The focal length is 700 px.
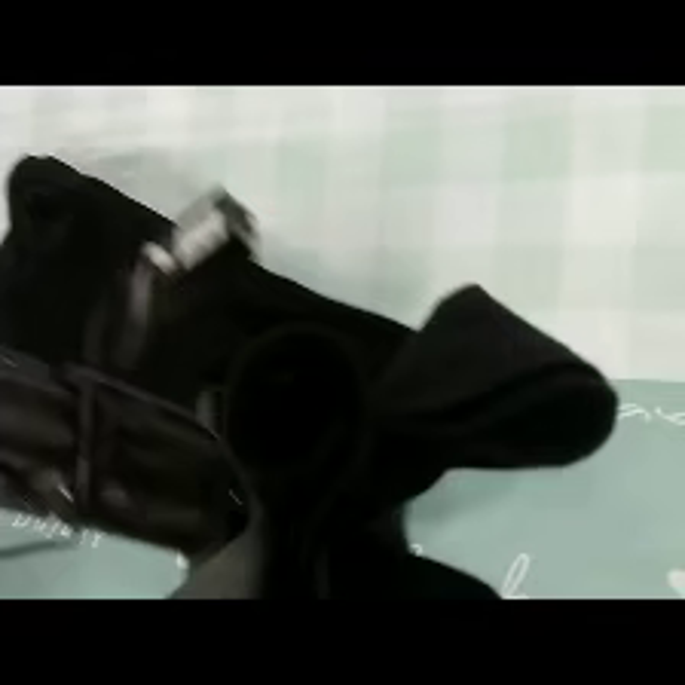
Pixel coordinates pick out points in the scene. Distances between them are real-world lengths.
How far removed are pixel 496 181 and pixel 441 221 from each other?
41 mm

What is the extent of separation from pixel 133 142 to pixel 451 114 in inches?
9.85

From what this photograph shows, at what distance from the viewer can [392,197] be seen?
46.8 centimetres

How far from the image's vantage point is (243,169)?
1.690 ft

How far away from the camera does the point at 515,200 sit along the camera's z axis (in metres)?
0.436

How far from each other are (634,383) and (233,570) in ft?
1.101

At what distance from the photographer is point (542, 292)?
0.427 meters

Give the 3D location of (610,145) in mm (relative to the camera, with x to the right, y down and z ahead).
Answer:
(185, -139, 416)

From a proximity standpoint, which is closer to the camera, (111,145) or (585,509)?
(585,509)

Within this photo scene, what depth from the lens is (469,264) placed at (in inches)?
17.53

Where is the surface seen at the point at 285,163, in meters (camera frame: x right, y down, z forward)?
(-0.008, -0.155, 0.502)

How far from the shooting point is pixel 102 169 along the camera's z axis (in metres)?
0.565

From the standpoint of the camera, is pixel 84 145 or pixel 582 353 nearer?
pixel 582 353

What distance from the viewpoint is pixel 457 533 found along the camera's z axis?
0.438 m

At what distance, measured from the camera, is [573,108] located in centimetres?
42.5

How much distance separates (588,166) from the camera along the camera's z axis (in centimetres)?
42.0

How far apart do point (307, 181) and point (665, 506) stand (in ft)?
1.005

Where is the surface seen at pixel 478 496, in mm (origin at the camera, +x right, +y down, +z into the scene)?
(112, 72, 434)

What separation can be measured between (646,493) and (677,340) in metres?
0.088

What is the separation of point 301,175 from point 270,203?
0.029 m
